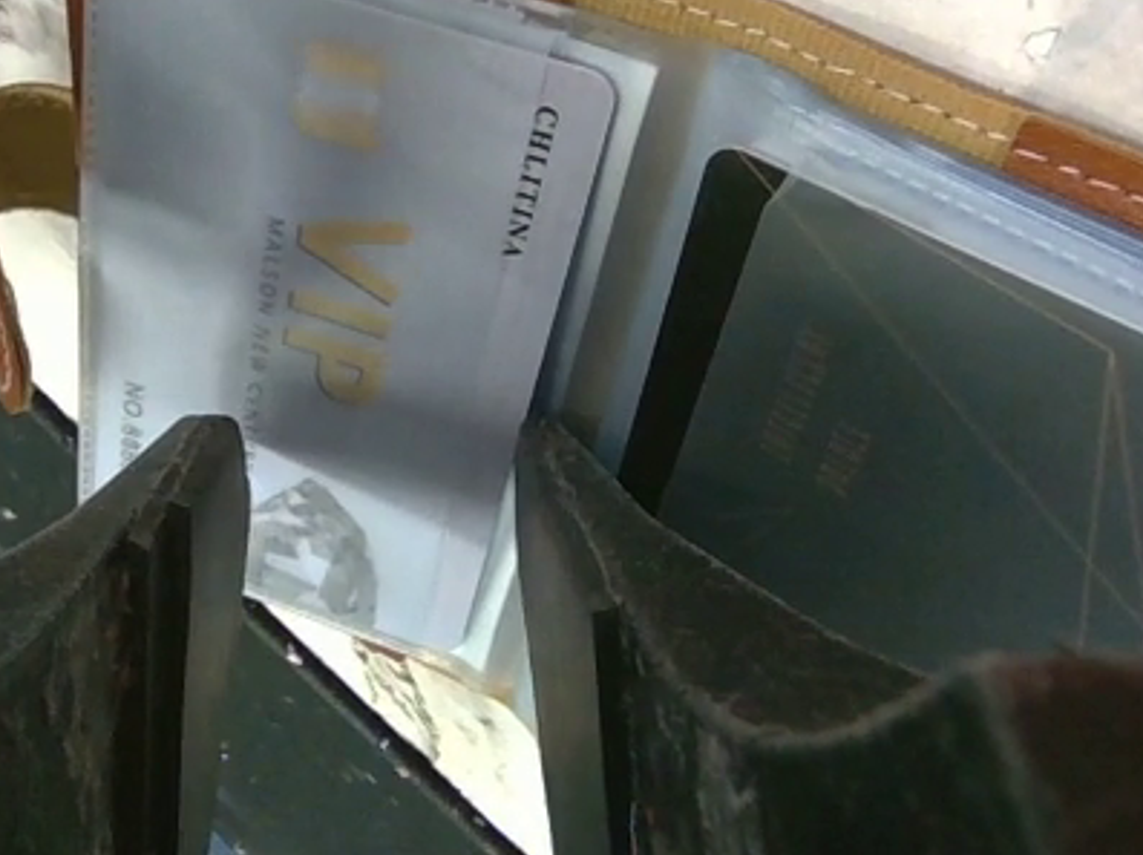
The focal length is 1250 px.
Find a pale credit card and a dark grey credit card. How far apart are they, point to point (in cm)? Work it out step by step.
Pale credit card: at (341, 142), depth ≈ 12.9 cm
Dark grey credit card: at (968, 467), depth ≈ 11.5 cm
Difference in the image plane ≈ 6.7 cm
Depth difference = 12.9 - 11.5 = 1.4 cm
Total distance = sqrt(difference in the image plane^2 + depth difference^2) = sqrt(6.7^2 + 1.4^2) = 6.8 cm
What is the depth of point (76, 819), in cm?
7.7
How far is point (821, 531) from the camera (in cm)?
12.5
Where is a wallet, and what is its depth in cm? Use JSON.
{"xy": [1121, 263], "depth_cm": 10.3}
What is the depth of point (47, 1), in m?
0.174
